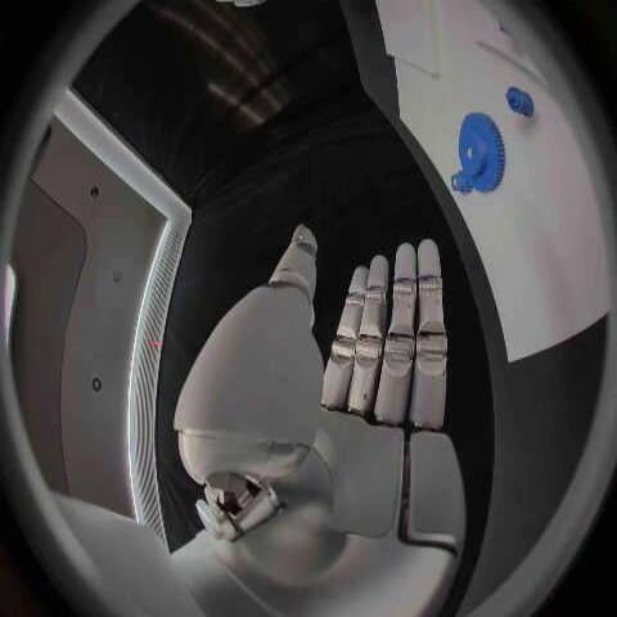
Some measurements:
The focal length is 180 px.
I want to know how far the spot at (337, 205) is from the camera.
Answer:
Its depth is about 74.9 cm.
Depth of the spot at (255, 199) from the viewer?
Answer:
Approximately 101.7 cm.
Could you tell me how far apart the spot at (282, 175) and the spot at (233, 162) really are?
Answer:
Around 60.0 cm.
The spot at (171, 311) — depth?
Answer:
119.4 cm, roughly.
